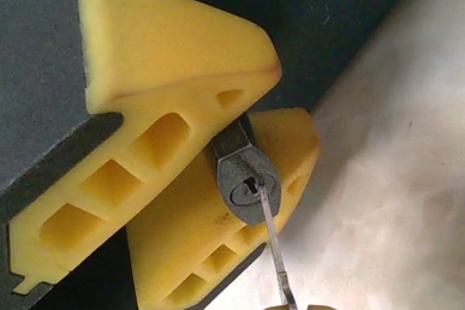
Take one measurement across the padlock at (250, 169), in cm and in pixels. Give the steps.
Actual span ≈ 1.2 cm
Edges: (219, 185), (271, 159)
Span in the image = √((271 - 219)² + (185 - 159)²) = 58 px
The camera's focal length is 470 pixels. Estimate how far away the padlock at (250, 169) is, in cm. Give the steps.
Depth = focal length · actual span / span in the image = 470 · 1.2 / 58 = 9.7 cm
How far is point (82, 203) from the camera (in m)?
0.082
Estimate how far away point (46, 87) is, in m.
0.080
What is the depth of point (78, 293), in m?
0.113
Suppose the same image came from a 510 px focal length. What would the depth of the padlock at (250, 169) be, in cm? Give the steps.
Depth = focal length · actual span / span in the image = 510 · 1.2 / 58 = 10.6 cm
